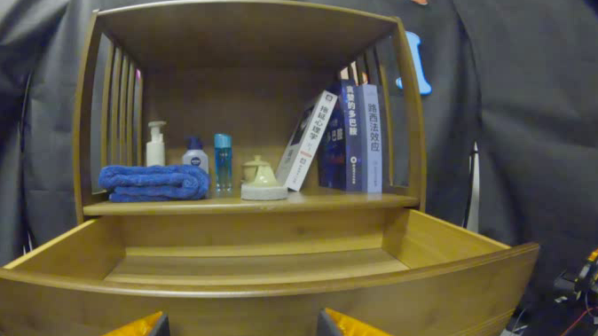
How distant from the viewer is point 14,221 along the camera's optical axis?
0.470m

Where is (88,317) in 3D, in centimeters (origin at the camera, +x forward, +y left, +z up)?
(12.7, 13.3, -10.9)

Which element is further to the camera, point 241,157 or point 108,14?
point 241,157

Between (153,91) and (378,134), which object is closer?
(378,134)

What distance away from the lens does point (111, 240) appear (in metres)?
0.382

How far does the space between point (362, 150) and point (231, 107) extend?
363mm

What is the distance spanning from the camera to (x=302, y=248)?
515 millimetres

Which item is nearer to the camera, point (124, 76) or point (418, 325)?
point (418, 325)

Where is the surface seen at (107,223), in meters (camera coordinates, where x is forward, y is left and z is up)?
(0.378, 0.298, -0.092)

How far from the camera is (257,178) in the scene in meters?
0.456

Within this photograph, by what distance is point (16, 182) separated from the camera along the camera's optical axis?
496 mm

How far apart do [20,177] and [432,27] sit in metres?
1.579

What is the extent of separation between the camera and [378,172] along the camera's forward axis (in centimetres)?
58.6

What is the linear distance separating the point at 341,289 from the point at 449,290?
99 mm

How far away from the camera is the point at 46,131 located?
572 millimetres

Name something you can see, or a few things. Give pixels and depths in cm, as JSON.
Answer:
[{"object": "white pump bottle", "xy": [155, 141], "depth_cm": 60.9}, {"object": "small white-and-blue bottle", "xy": [195, 156], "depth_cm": 63.4}, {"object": "wooden cabinet", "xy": [250, 35], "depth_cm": 54.2}, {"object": "folded blue towel", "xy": [154, 182], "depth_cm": 40.3}, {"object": "small pale lidded pot", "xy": [262, 180], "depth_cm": 45.1}]

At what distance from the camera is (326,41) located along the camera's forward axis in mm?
584

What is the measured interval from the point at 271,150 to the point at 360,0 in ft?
2.599
